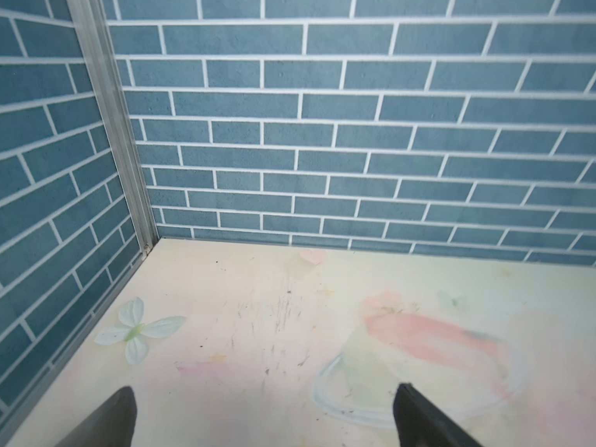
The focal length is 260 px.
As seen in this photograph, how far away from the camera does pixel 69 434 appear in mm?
218

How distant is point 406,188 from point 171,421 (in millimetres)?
470

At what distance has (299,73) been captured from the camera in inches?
15.41

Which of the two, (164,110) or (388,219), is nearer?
(164,110)

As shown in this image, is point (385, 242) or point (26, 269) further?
point (385, 242)

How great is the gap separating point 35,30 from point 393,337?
0.58 m

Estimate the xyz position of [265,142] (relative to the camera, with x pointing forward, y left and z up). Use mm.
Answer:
(434, 56, 122)

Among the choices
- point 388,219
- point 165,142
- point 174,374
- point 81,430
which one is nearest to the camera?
point 81,430

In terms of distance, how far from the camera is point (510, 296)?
446 millimetres

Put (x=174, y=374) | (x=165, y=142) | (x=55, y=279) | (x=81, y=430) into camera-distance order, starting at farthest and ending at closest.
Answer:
(x=165, y=142) > (x=55, y=279) > (x=174, y=374) > (x=81, y=430)

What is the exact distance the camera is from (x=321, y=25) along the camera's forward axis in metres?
0.37

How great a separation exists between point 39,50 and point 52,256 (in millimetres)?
250

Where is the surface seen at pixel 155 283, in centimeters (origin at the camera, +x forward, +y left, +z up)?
(40.1, 23.6, -9.2)

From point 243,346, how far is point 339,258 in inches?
9.23

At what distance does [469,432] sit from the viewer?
10.70 inches

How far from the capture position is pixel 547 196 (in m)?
0.52

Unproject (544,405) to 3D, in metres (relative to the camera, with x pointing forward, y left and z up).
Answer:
(0.306, -0.261, -0.183)

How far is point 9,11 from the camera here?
0.27 m

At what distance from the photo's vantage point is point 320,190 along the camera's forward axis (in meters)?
0.48

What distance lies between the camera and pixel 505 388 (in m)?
0.32

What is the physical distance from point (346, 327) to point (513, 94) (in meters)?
0.40

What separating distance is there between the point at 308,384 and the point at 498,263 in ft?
1.40

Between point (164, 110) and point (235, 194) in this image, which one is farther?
point (235, 194)
